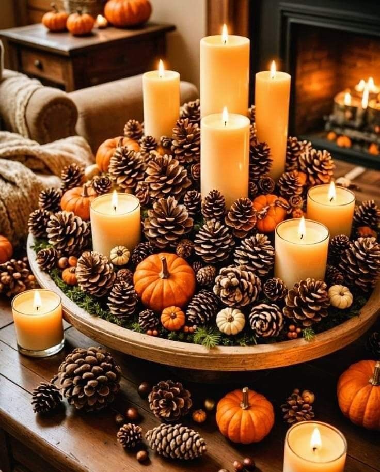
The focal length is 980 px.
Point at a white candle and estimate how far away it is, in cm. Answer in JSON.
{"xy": [225, 155], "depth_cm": 156.6}
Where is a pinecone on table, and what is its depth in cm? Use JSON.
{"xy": [89, 378], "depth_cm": 153.0}
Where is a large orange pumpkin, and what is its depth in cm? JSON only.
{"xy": [164, 281], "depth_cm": 155.4}
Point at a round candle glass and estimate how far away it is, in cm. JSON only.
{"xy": [38, 323], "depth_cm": 161.6}
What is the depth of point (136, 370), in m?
1.638
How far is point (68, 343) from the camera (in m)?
1.693
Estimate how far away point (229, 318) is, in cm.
149.6
